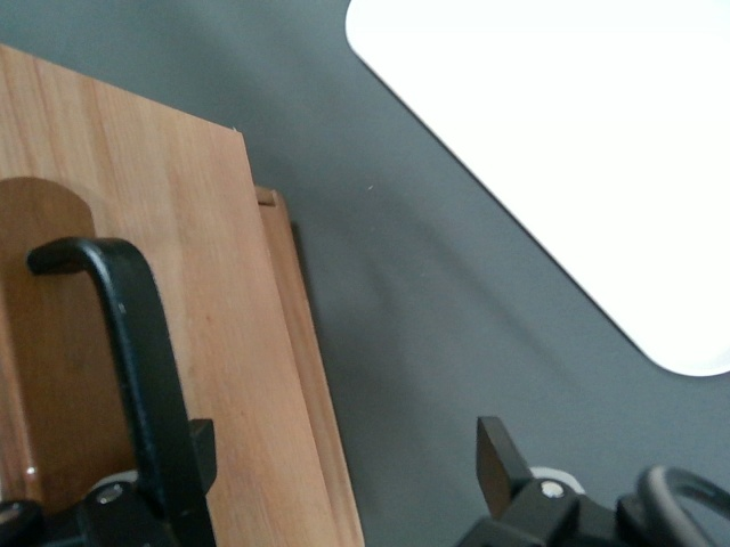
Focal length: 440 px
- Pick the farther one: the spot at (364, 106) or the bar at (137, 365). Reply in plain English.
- Seen from the camera, of the spot at (364, 106) and the bar at (137, 365) the further one is the spot at (364, 106).
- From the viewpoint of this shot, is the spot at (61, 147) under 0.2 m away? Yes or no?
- Yes.
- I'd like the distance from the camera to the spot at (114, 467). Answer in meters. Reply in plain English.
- Seen from the camera, the spot at (114, 467) lies at a depth of 0.133 m.
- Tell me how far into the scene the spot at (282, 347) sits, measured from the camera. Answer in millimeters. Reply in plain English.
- Looking through the camera, the spot at (282, 347) is about 219 mm away.
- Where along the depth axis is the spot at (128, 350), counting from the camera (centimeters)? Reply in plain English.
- The z-distance from the camera to the spot at (128, 350) is 10.4 cm.
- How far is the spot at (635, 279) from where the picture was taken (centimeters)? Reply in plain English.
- From where the picture was taken, the spot at (635, 279) is about 29.6 cm away.
